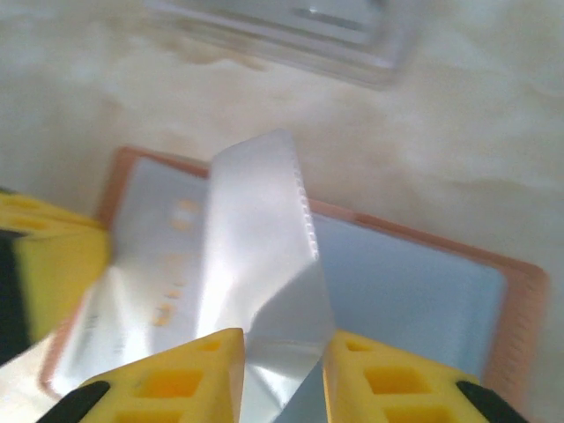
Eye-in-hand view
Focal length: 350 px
How far from the camera would you say the point at (389, 203) is?
=> 119 millimetres
What's the range from the camera to the point at (524, 262)?
=> 108 millimetres
How far from the camera would you say the card at (163, 263) is?
=> 138 millimetres
70 millimetres — is the point at (234, 250) closer than that to the camera? (Y/N)
=> N
Tell me the distance between the camera and the point at (443, 122).
=> 116 millimetres
Which is further off, the point at (255, 366) or the point at (314, 85)?
=> the point at (314, 85)
From the camera, how far is the point at (549, 272)?
=> 106 millimetres
Roughly how far is the card at (163, 263) from the point at (549, 272) in the actual scene?
=> 134 millimetres
